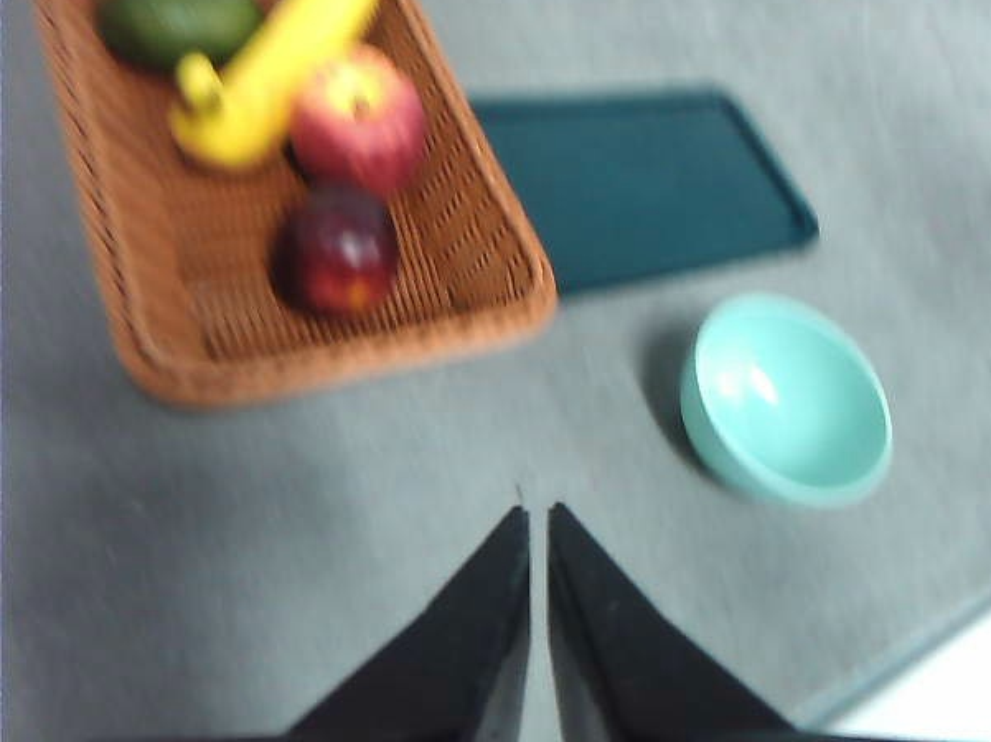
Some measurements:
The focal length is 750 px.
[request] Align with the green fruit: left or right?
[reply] Left
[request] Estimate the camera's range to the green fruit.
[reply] About 391 millimeters
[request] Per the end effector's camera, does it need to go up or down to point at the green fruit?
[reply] Up
